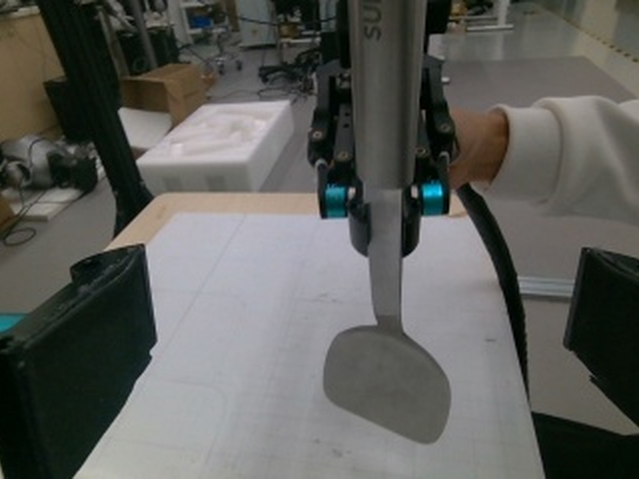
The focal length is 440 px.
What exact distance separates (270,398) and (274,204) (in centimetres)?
37.5

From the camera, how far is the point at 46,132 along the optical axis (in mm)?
2811

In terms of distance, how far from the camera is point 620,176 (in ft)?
0.969

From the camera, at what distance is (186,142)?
7.123ft

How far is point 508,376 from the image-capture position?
1.364 ft

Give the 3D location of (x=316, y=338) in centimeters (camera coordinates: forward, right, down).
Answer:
(47.5, -0.3, 10.8)

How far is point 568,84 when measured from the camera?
114.76 inches

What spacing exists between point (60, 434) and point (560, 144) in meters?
0.317

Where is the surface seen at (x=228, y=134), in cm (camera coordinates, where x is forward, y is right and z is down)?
(220.2, -46.3, -53.4)

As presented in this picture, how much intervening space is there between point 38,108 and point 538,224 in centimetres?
296.3

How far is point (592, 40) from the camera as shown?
12.317 feet

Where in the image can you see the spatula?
(386, 368)

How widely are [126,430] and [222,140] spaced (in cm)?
190.5

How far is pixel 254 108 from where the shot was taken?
2521mm

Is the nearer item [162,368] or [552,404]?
[162,368]

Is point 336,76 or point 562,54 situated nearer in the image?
point 336,76

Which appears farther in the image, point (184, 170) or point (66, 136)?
point (66, 136)

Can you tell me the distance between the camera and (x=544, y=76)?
308.9cm
